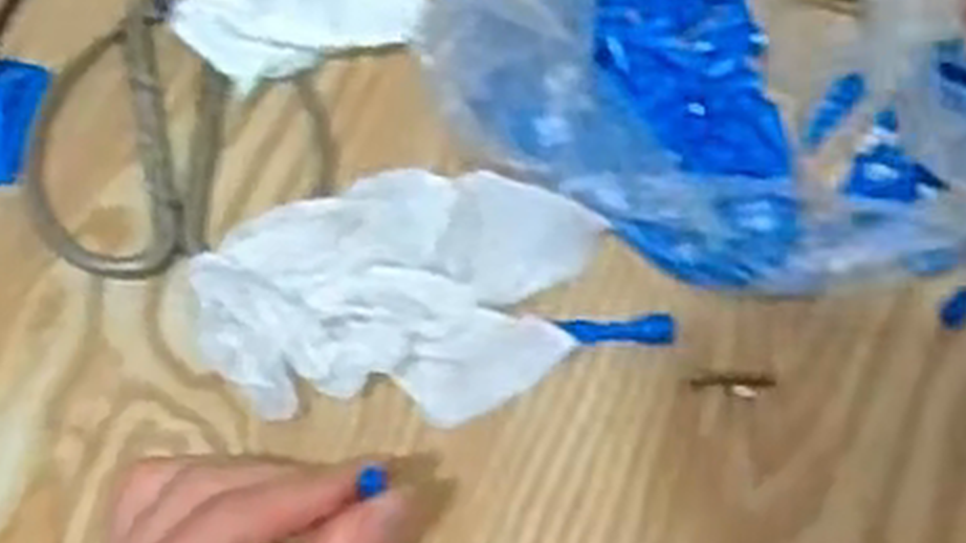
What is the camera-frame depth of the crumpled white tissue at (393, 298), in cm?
46.6
